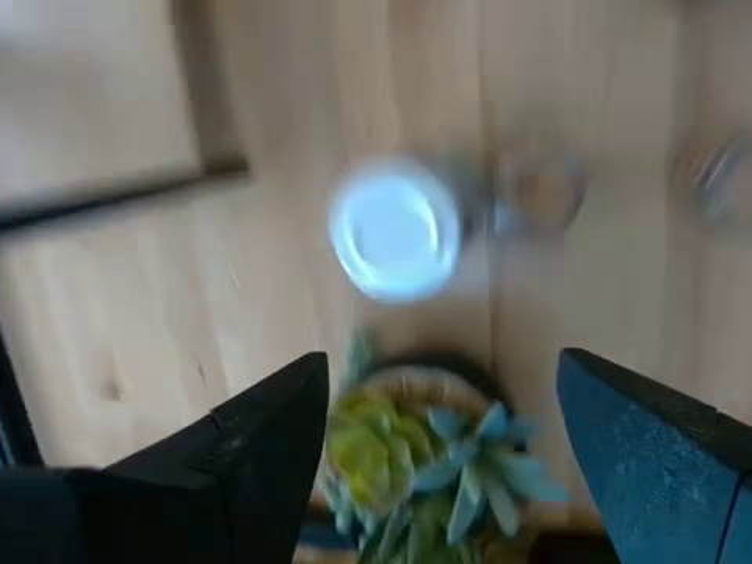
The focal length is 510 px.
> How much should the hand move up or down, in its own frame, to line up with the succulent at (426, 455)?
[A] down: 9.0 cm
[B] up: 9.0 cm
A
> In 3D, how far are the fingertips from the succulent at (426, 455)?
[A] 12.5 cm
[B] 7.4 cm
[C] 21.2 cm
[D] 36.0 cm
A
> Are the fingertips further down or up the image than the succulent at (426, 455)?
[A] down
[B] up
B
